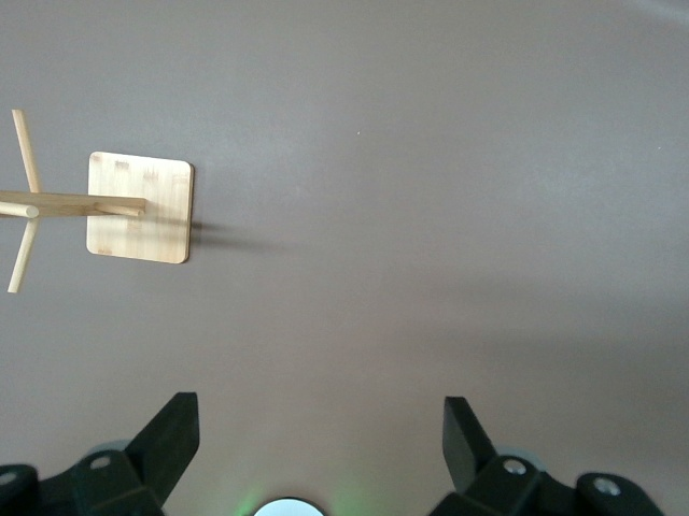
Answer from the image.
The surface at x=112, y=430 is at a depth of 70.9 centimetres.
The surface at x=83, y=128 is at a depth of 64.6 centimetres.
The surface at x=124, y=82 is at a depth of 63.6 centimetres.
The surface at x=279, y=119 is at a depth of 63.6 centimetres.
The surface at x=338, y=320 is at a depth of 67.3 centimetres.
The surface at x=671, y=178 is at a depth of 63.0 centimetres.
